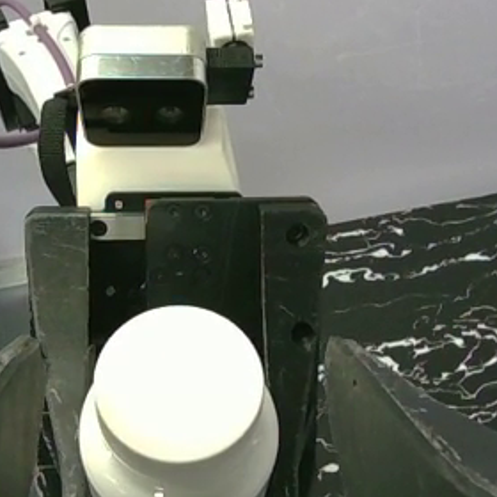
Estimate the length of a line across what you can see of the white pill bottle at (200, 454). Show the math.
Actual span ~ 4.7 cm
Endpoints: (82, 418), (268, 476)
Span in pixels = sqrt((268 - 82)**2 + (476 - 418)**2) = 195 px
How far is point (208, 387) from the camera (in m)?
0.152
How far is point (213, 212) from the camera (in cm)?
23.1
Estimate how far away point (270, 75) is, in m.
0.772
